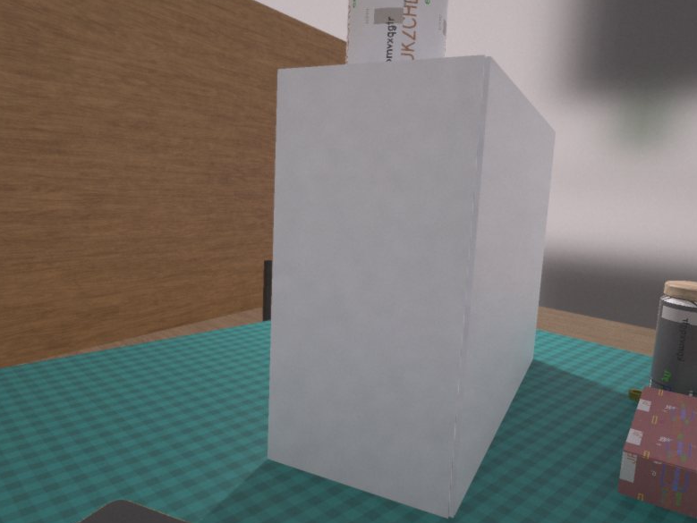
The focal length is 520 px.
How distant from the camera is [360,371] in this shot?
0.38m

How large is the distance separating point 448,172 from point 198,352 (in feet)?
1.54

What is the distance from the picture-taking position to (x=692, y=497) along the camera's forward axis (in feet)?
1.23

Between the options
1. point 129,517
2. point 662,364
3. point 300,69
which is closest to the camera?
point 129,517

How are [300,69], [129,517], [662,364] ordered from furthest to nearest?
[662,364] → [300,69] → [129,517]

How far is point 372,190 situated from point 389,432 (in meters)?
0.17

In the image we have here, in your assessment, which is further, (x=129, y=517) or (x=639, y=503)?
(x=639, y=503)

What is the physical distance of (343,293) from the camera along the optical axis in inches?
14.96

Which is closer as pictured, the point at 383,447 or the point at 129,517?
the point at 129,517

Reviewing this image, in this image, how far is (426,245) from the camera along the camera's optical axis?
1.140 feet

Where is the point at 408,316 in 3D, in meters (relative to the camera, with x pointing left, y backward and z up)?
(-0.041, -0.359, -0.038)

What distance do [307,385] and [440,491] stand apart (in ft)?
0.40

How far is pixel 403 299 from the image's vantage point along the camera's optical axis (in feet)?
1.18

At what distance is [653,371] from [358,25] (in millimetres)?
513

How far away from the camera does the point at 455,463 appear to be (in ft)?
1.17

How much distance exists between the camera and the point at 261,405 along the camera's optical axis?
531mm

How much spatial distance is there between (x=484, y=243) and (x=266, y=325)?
531 mm

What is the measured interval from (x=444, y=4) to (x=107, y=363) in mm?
538

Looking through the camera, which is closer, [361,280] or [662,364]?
[361,280]

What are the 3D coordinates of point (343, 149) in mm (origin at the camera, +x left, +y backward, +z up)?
(4, -368, 79)

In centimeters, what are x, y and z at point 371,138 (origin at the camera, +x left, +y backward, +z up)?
(-1.6, -35.7, 8.5)

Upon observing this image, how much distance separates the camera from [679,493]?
1.246ft

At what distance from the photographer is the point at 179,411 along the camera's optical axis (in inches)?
19.99
